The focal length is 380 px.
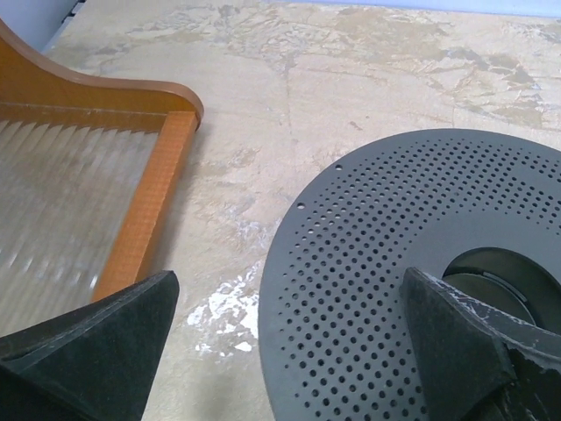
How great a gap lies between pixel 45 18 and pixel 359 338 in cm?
46.2

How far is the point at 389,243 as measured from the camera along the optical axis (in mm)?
158

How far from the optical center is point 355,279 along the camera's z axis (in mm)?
149

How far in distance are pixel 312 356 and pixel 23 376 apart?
8.9 centimetres

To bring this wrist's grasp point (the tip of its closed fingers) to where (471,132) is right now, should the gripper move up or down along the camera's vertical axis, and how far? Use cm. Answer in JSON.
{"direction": "up", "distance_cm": 6.8}

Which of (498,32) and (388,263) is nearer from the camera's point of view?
(388,263)

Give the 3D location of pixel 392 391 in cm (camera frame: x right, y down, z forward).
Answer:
(3.8, 6.2, 12.5)

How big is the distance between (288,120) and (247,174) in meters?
0.062

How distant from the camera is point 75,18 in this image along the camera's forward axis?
39.8 centimetres

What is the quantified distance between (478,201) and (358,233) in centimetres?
6.1

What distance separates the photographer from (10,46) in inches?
9.83

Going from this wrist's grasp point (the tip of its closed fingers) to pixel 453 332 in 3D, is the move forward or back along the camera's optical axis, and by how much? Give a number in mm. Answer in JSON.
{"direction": "back", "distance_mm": 52}

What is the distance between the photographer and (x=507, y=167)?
180 mm

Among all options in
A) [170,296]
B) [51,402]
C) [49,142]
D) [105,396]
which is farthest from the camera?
[49,142]

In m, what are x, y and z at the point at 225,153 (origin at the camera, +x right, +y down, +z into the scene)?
(-0.040, -0.042, 0.282)

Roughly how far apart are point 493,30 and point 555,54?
6.5 centimetres

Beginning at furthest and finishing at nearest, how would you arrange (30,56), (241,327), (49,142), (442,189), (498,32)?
1. (498,32)
2. (49,142)
3. (30,56)
4. (241,327)
5. (442,189)

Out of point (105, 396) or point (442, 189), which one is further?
point (442, 189)

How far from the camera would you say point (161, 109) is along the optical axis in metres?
0.275

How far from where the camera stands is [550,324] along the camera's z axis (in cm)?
14.9

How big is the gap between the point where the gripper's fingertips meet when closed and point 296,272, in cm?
0.5

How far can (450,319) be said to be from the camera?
0.097m

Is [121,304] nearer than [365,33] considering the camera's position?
Yes

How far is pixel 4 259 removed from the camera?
0.776 ft

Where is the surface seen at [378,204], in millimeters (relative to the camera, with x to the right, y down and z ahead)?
(45, -3, 169)

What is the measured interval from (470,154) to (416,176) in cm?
3.4

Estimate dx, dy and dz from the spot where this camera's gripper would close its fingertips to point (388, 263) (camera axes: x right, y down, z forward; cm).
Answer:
(4.1, -0.4, 0.4)
